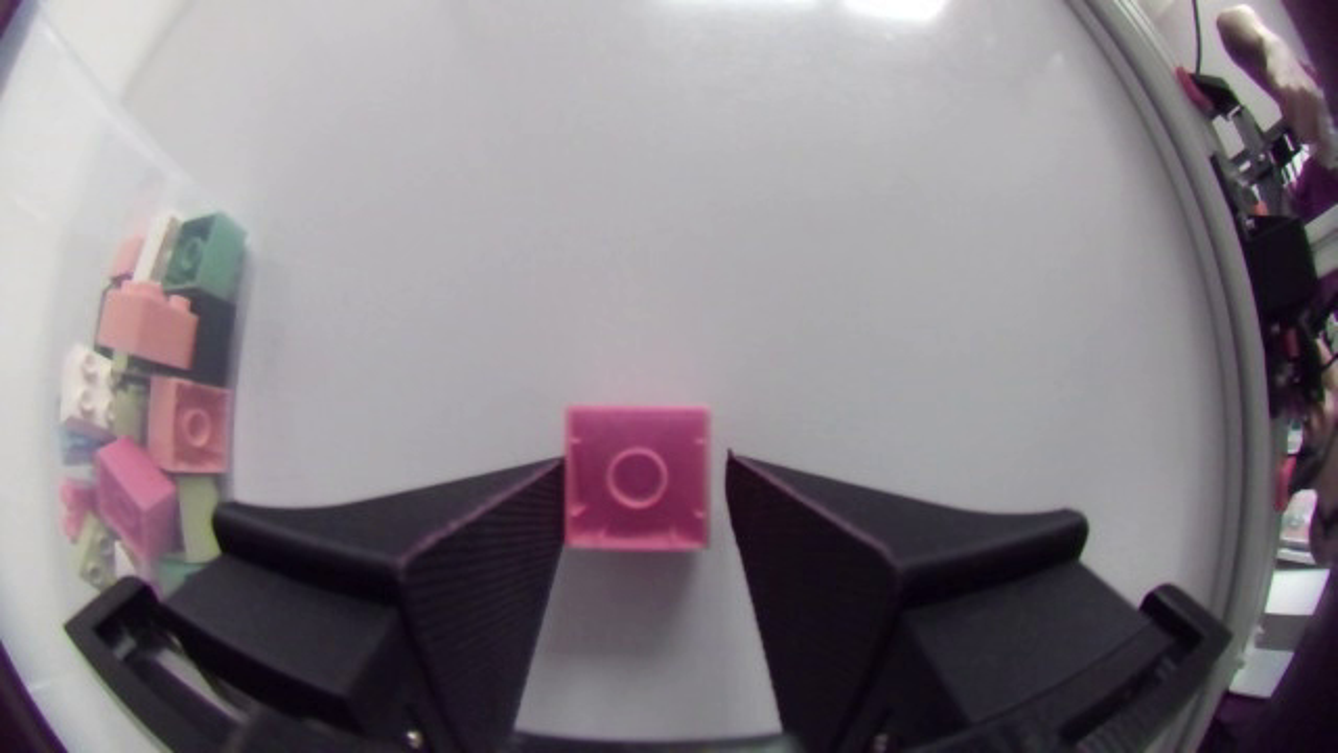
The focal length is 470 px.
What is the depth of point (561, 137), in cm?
14.4
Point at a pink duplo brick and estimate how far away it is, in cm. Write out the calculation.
Position in the image: (638, 467)
Edges: (636, 408), (636, 549)
Span in pixels = 549 - 408 = 141 px
True span ≈ 3.0 cm
Depth = focal length · true span / span in pixels = 470 · 3.0 / 141 = 10.0 cm
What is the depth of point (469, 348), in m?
0.13
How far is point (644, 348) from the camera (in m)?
0.13
